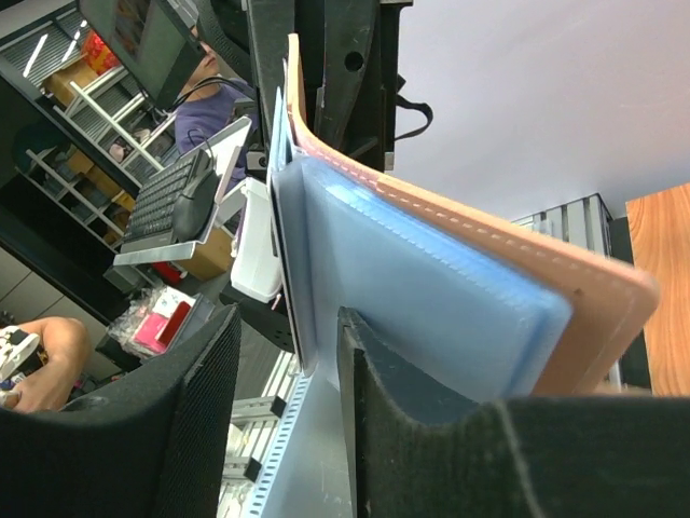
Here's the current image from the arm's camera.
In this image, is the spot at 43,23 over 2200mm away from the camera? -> Yes.
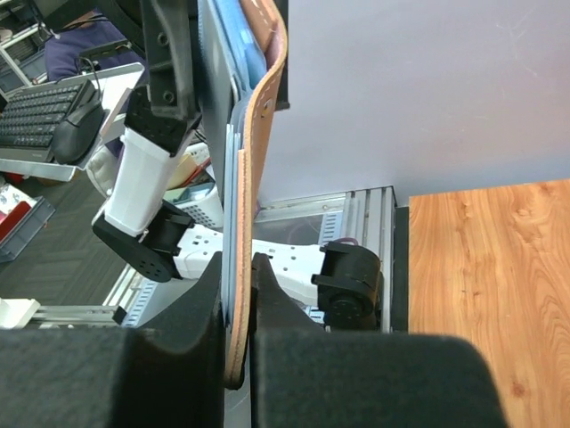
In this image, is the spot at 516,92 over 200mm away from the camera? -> Yes.
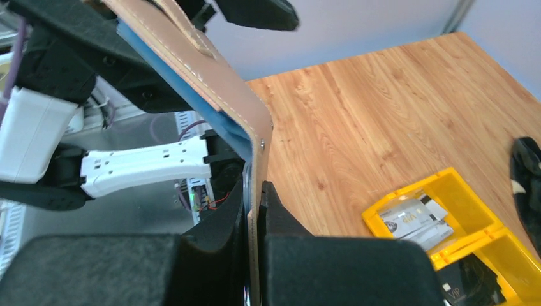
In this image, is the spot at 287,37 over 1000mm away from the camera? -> No.
